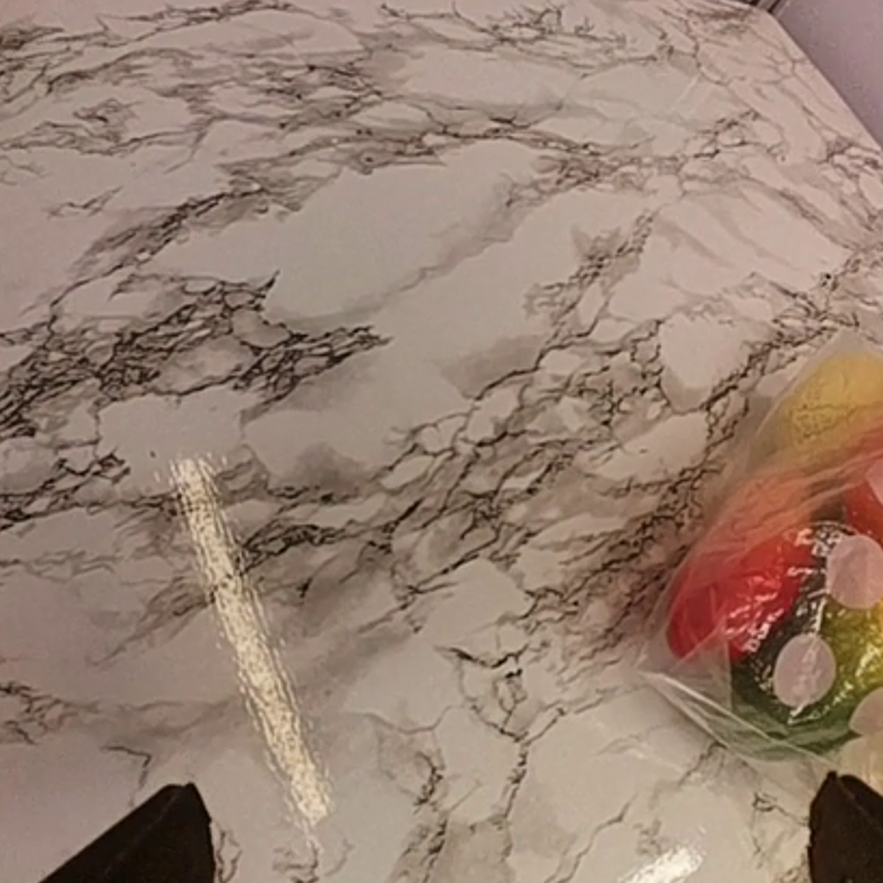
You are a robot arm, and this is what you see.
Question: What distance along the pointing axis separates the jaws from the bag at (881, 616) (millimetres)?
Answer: 123 millimetres.

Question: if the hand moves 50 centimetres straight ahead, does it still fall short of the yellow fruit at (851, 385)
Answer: No.

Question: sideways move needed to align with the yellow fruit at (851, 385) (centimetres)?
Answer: 16.1 centimetres right.

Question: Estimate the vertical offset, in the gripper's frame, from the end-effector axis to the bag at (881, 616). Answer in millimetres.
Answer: 59 millimetres down.

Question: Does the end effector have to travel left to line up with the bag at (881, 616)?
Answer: No.

